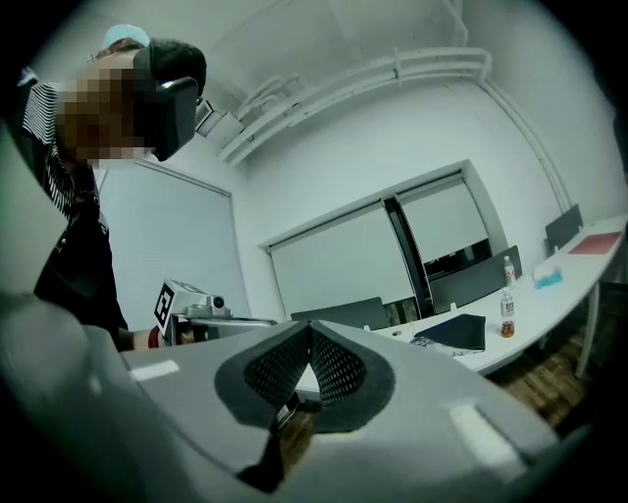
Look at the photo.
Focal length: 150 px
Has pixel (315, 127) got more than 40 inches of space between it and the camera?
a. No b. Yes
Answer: b
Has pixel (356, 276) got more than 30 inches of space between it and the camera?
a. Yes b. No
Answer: a
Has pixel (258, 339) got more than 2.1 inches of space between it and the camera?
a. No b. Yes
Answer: b
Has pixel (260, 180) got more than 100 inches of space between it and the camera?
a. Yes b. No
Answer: b
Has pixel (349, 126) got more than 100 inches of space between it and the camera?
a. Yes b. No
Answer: b
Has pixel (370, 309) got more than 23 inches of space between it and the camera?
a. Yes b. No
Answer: a
